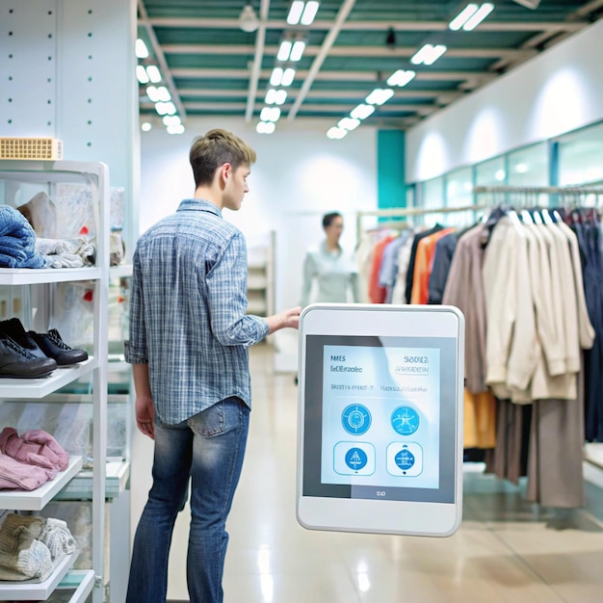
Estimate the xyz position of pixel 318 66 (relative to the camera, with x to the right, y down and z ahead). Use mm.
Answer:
(186, -2594, 9047)

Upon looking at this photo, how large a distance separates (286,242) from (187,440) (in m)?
7.61

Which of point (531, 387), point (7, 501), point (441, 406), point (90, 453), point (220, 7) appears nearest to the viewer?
point (441, 406)

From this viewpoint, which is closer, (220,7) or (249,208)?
(220,7)

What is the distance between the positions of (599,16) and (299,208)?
677 cm

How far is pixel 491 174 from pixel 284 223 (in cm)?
258

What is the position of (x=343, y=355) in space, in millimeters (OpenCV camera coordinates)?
(87, 113, 1696)

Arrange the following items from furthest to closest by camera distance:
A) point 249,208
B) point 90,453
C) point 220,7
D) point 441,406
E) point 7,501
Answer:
point 249,208, point 220,7, point 90,453, point 7,501, point 441,406

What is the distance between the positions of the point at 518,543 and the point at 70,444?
2.44 metres

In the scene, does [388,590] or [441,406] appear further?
[388,590]

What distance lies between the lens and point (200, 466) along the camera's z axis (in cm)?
247

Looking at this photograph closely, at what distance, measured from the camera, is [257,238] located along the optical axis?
520 inches

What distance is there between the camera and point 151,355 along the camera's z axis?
251 cm

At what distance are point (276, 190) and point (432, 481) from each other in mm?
11992

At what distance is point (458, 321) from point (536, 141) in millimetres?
6947

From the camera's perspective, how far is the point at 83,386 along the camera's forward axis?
2.92 metres

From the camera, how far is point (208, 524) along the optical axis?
8.13 ft

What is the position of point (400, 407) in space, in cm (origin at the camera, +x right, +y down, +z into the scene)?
(20, 22, 167)

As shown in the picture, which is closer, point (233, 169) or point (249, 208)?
point (233, 169)

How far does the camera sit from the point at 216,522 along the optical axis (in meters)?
2.49

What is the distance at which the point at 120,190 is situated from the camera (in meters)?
2.84

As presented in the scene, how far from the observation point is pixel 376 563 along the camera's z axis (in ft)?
12.2

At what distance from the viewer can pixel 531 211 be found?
446 centimetres
